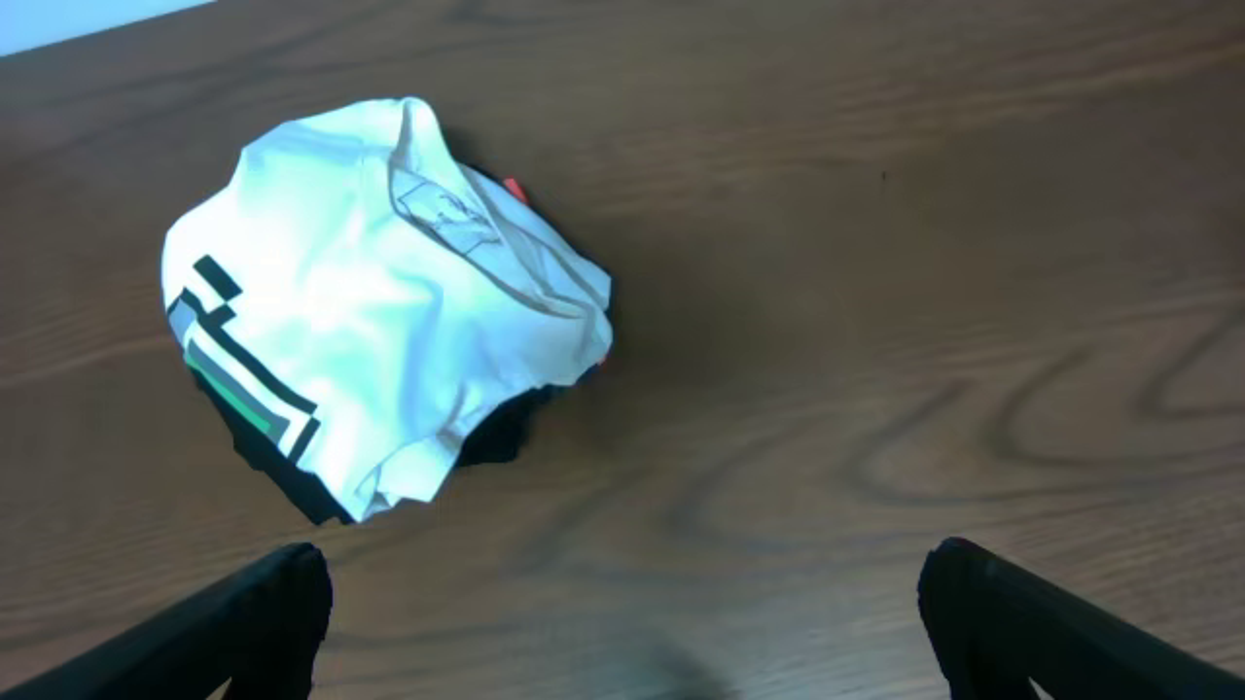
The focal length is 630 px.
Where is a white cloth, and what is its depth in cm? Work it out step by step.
Position in the image: (417, 304)
Edge pixels: (237, 168), (491, 409)
Span in the image = √((491 − 237)² + (409 − 168)²) = 350 px
Physical span ≈ 17.7 cm
Distance from the camera = focal length × physical span ÷ span in the image = 630 × 17.7 ÷ 350 = 31.9 cm
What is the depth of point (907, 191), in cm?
45.8
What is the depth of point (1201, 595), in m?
0.356
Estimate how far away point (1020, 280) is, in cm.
42.9
